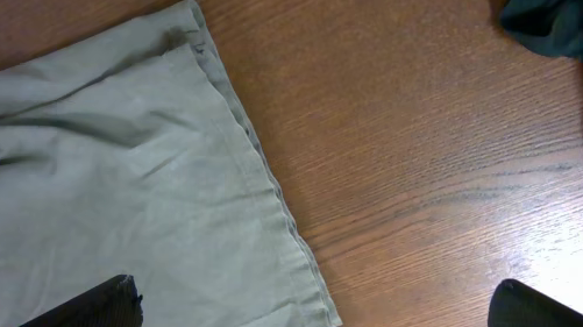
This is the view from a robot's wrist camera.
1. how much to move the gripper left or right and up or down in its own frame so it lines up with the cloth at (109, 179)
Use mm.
left 155, then down 60
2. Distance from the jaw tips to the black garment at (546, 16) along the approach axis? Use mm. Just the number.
168
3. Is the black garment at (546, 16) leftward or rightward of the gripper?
right
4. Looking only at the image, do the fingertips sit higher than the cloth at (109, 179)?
no
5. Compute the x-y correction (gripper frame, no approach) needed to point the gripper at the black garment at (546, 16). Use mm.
right 137, then up 56
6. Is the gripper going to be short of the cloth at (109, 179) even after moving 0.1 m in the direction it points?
yes
